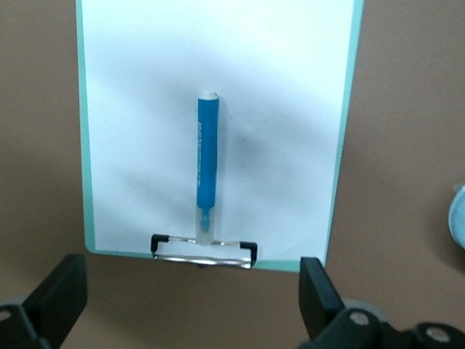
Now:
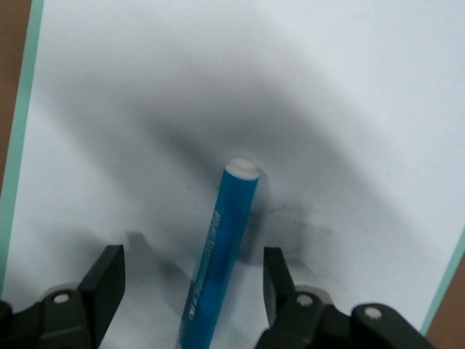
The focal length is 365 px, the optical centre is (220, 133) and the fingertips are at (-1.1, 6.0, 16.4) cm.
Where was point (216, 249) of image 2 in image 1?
[203, 143]
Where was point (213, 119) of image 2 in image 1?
[187, 73]
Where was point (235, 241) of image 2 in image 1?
[212, 136]
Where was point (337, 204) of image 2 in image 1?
[265, 105]
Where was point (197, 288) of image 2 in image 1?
[199, 169]
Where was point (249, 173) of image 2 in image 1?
[211, 96]
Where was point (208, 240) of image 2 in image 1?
[198, 139]
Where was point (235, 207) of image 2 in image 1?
[207, 116]
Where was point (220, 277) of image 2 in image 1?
[209, 158]
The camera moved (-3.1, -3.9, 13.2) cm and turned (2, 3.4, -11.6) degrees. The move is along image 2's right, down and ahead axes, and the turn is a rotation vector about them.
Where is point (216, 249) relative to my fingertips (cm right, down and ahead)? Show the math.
Match in image 1: (203, 143)
Lens distortion: small
Without the rotation = (203, 143) rotated by (-2, -3.4, 11.6) degrees = (178, 150)
Shift in y = 150 − 249 = -99 px
Pixels from centre = 150 − 133 = 17 px
Depth = (focal length × move down − pixels from centre × move ahead) / shift = (365 × (-3.9) − 17 × 13.2) / (-99) = (-1423.5 − 224.4) / (-99) = -1647.9 / (-99) = 16.6 cm
Right of the camera = (x − centre x) × depth / focal length = (216 − 220) × 16.6 / 365 = -0.2 cm
Down from the camera = (y − centre y) × depth / focal length = (249 − 133) × 16.6 / 365 = 5.3 cm
Offset = (right, down, depth) − fingertips = (-0.2, 5.3, 16.6) − (-1.1, 6.0, 16.4) = (0.9, -0.7, 0.2) cm
Between the fingers? yes
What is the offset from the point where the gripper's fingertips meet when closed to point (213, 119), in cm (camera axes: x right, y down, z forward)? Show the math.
Match in image 1: (187, 73)
Lens distortion: small
Without the rotation = (187, 73) rotated by (-2, -3.4, 11.6) degrees = (177, 78)
Shift in y = 78 − 119 = -41 px
Pixels from centre = 78 − 133 = -55 px
Depth = (focal length × move down − pixels from centre × move ahead) / shift = (365 × (-3.9) − (-55) × 13.2) / (-41) = (-1423.5 − (-726)) / (-41) = -697.5 / (-41) = 17.0 cm
Right of the camera = (x − centre x) × depth / focal length = (213 − 220) × 17.0 / 365 = -0.3 cm
Down from the camera = (y − centre y) × depth / focal length = (119 − 133) × 17.0 / 365 = -0.7 cm
Offset = (right, down, depth) − fingertips = (-0.3, -0.7, 17.0) − (-1.1, 6.0, 16.4) = (0.8, -6.7, 0.6) cm
Between the fingers? no
